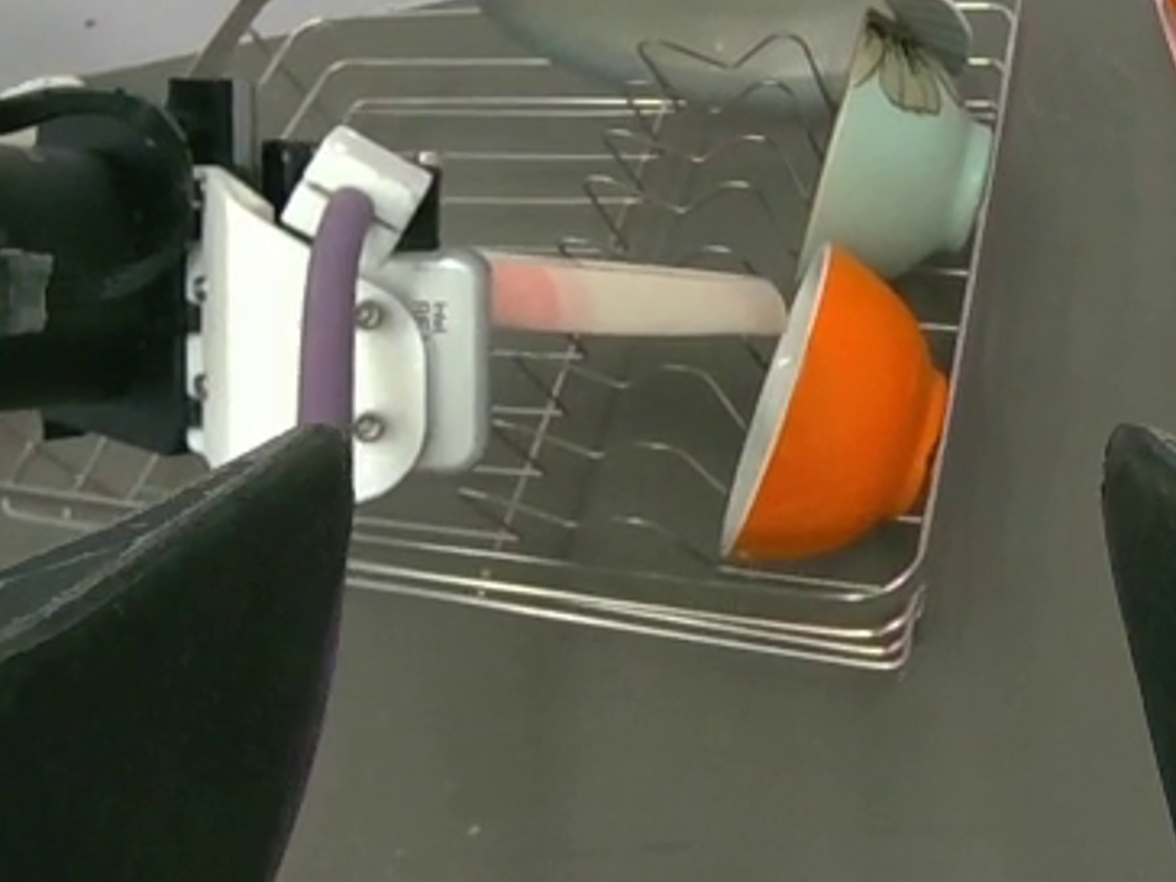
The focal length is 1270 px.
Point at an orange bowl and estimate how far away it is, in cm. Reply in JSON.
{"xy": [854, 399], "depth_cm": 41.7}
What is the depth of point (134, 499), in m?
0.60
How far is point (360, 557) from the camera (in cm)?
55.8
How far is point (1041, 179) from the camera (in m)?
0.60
